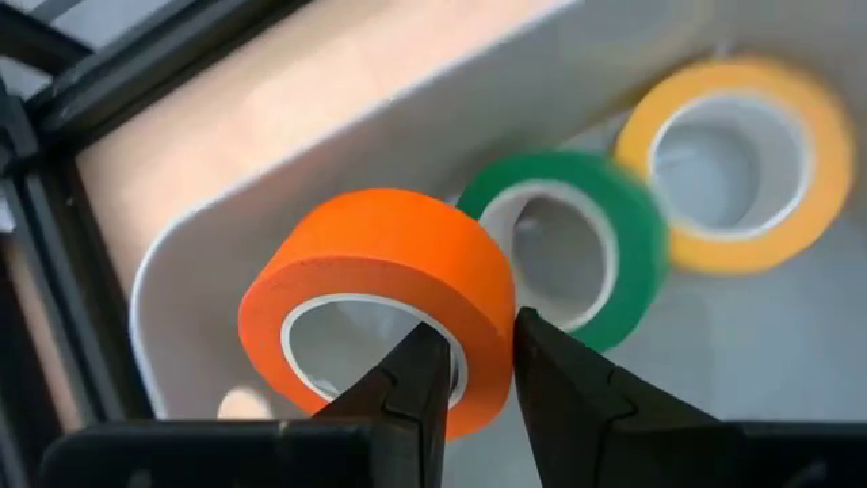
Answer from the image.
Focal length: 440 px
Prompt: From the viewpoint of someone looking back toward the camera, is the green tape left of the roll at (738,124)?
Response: no

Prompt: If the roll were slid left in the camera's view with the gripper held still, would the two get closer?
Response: yes

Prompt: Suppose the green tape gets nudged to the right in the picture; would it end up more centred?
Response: no

